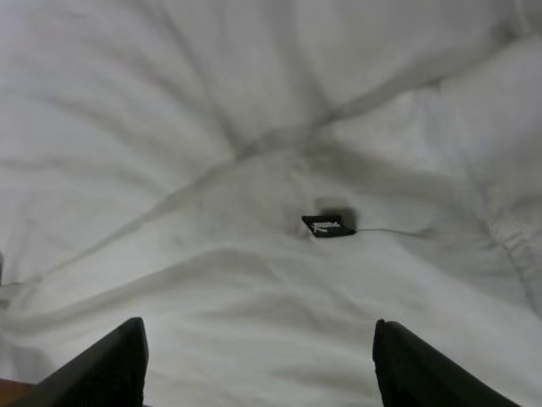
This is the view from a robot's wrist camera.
**What is the forward (approach-axis) distance from the jaw tips to the white fabric seen at (x=138, y=129)? Measure in centimetres.**
11.8 cm

**Give the lateral move that would center the gripper on the white fabric seen at (x=138, y=129). Measure in centimetres.**
left: 6.9 cm

